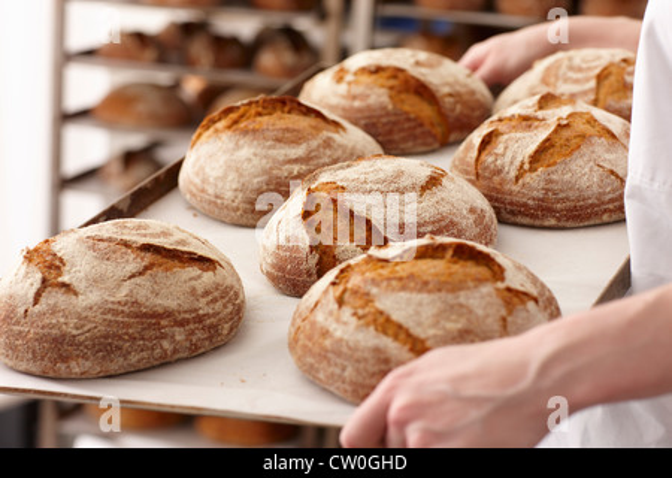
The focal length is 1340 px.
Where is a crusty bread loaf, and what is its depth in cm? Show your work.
Position in the image: (411, 309)
Opposite edges: (288, 342), (539, 280)
Span in pixels = √((539 − 288)² + (342 − 280)²) = 259 px
True span ≈ 24.4 cm
Distance from the camera = focal length × true span / span in pixels = 1340 × 24.4 / 259 = 126.2 cm
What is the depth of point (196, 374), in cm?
131.3
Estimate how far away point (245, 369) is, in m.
1.319
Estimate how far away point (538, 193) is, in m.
1.599
